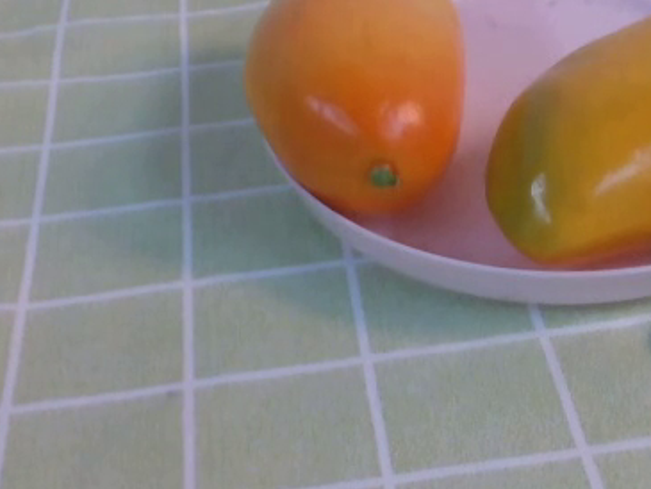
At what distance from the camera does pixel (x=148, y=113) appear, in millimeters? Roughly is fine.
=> 384 millimetres
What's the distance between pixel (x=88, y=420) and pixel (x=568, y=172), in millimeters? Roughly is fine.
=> 138 millimetres
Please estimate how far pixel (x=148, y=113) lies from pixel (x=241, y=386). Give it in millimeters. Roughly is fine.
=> 137 millimetres
